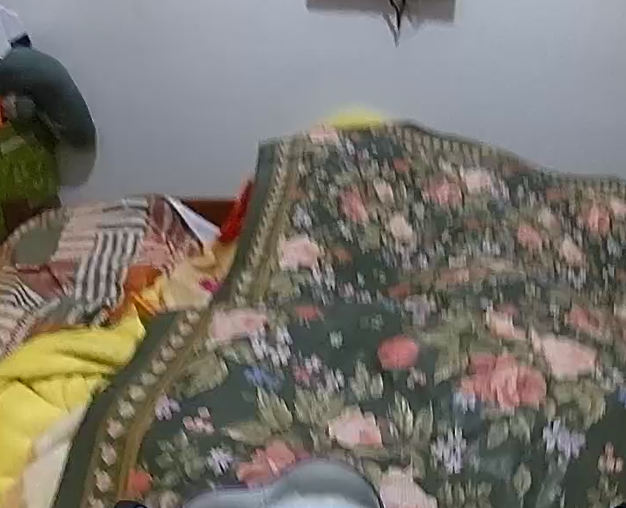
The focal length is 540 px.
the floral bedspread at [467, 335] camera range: 0.38 meters.
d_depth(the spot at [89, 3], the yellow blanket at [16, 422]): 1.09 meters.
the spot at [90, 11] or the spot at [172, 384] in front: The spot at [172, 384].
